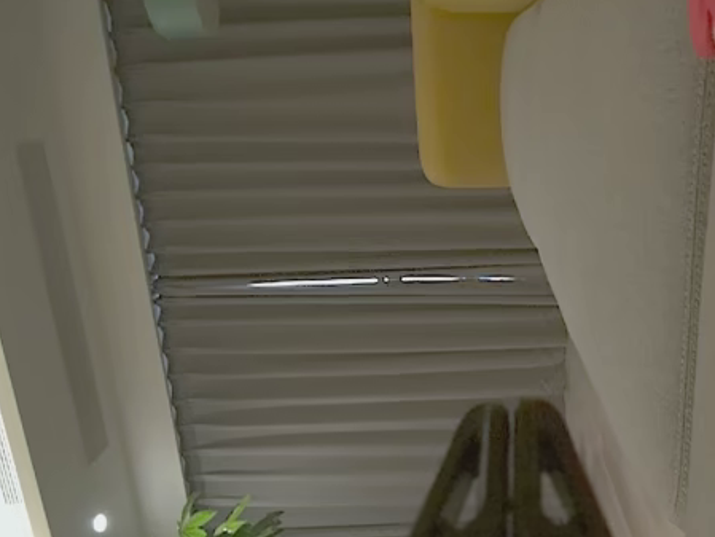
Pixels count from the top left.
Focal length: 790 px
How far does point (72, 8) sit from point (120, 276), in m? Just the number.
1.18
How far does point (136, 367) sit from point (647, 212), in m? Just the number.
3.83
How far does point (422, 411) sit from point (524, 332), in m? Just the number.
0.69
